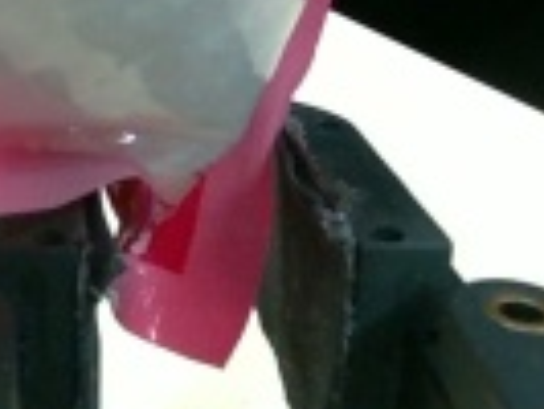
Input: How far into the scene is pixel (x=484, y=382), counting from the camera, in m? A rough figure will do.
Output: 0.07 meters
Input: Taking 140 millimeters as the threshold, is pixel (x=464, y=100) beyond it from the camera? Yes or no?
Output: yes
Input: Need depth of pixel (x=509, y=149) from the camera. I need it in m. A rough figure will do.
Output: 0.31 meters
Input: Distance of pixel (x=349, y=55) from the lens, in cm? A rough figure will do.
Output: 33 centimeters
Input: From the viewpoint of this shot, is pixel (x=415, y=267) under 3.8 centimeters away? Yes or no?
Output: no
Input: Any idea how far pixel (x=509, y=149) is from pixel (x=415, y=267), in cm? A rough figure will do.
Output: 24 centimeters
